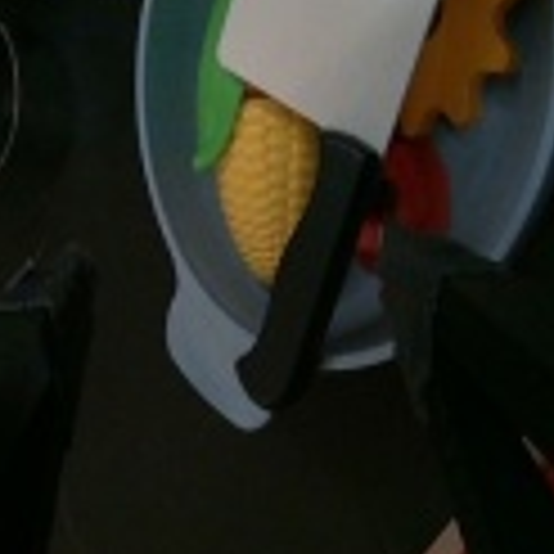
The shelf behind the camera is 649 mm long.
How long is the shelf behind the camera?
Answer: The shelf is 649 mm long.
The spot at pixel (x=119, y=515) is less than 0.13 metres from camera, true? Reply YES or NO.
Answer: NO
Which is farther from the spot the photo was taken from, the grey bowl located at (x=200, y=286) or the black handle located at (x=317, y=295)?
Answer: the grey bowl
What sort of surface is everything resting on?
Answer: A dark, plain surface
Answer this for the image: the spot at pixel (x=367, y=376) closer to the camera than the spot at pixel (x=29, y=74)? Reply YES or NO.
Answer: YES
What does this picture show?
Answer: It shows a grey-blue container of colourful toy-like food with a black-handled cleaver lying on top, seen between two dark gripper fingers.
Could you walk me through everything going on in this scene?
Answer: A grey-blue container sits on a dark surface, holding what look like toy foods: a yellow corn cob, something green, something red and an orange-brown piece with a wavy edge. A cleaver-shaped knife with a pale blade and a black handle lies across the top. Dark gripper fingers reach in from the left and right.
